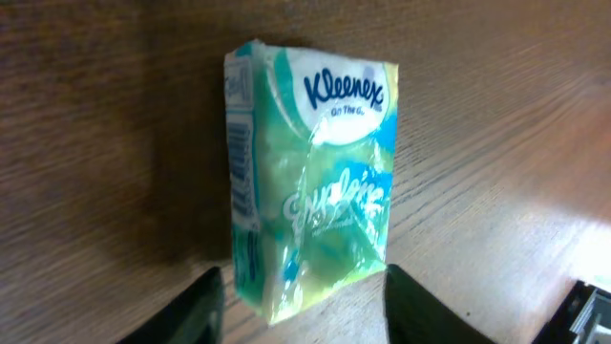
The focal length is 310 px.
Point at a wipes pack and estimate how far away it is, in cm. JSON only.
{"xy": [310, 98], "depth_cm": 7.9}
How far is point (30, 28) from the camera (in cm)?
6.7
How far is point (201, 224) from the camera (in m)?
0.100
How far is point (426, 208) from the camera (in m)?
0.174
